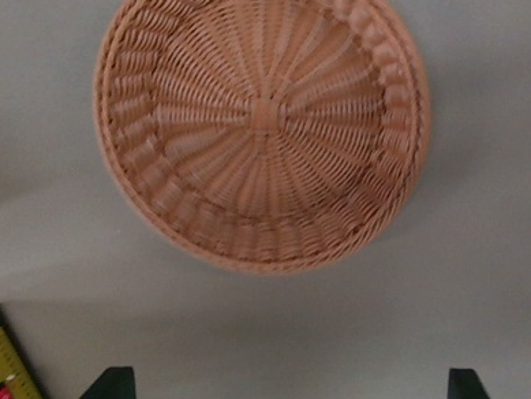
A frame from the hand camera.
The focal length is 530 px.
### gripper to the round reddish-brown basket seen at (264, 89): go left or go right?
Left

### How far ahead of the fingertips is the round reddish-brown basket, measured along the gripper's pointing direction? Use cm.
34.6 centimetres

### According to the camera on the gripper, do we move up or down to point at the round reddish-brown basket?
Up

